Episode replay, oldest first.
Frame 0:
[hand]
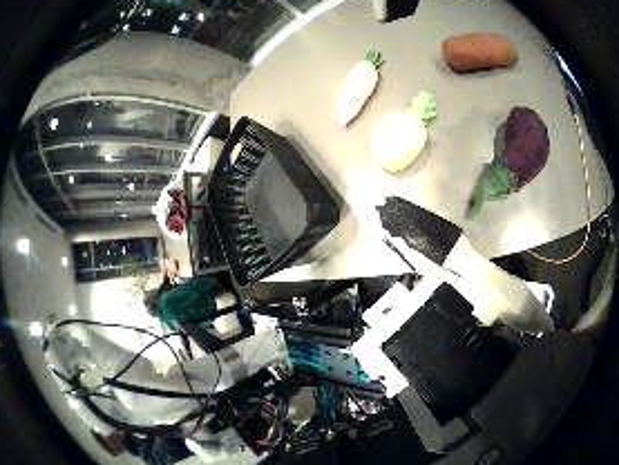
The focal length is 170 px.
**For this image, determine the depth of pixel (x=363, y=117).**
~318 millimetres

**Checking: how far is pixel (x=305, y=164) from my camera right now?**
~405 millimetres

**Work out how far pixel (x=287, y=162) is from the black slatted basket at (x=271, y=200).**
~200 millimetres

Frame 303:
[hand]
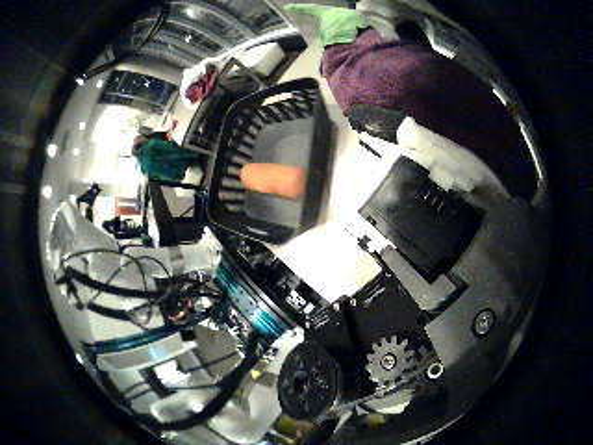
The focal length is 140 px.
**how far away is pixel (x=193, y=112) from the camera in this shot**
~888 millimetres

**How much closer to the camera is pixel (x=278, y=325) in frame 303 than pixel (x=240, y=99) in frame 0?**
282 millimetres

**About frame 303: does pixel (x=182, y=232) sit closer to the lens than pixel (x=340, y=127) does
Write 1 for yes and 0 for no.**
0

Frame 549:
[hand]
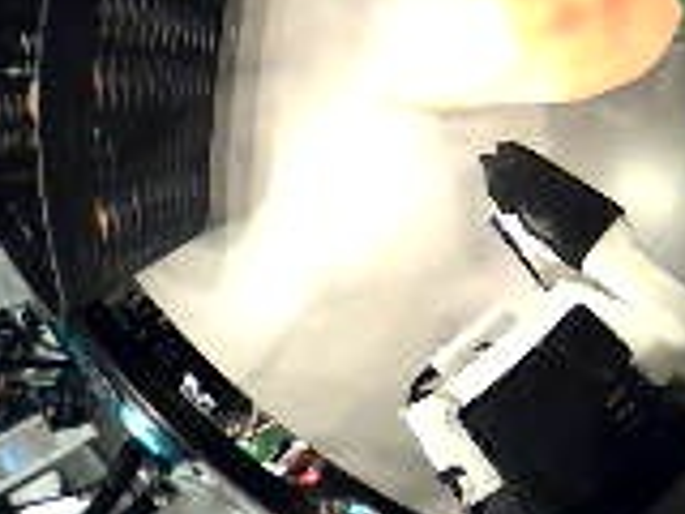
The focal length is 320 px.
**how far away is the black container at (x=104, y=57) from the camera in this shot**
~123 millimetres

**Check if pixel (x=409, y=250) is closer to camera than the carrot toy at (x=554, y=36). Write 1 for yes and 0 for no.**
0

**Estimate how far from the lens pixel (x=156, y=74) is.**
~161 millimetres

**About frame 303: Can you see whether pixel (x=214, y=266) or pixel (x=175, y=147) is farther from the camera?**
pixel (x=175, y=147)

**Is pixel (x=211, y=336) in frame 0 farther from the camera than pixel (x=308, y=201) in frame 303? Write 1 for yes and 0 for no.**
1

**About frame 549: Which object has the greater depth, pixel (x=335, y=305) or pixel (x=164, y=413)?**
pixel (x=164, y=413)

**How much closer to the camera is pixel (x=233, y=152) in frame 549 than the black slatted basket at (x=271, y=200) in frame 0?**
269 millimetres

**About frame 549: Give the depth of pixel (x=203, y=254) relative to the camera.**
~288 millimetres

